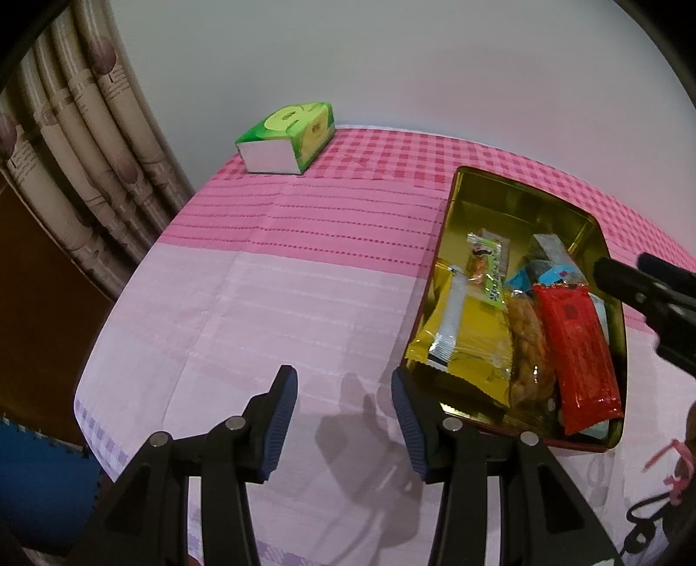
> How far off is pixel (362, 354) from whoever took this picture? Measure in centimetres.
Approx. 19.4cm.
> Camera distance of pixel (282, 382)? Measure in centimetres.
Approx. 10.0cm.
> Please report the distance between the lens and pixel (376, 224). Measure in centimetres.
Approx. 26.1cm.
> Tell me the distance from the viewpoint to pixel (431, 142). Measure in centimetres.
Approx. 34.7cm.
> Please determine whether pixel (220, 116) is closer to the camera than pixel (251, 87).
No.
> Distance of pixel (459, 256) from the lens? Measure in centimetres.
Approx. 22.6cm.
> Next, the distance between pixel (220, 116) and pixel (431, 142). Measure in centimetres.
Approx. 44.8cm.
